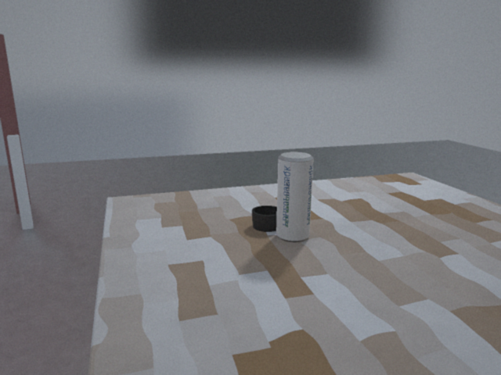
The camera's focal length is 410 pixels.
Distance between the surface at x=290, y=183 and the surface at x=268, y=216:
8.4 cm
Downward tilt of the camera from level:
17°
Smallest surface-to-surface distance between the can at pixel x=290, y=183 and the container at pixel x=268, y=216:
0.6 cm
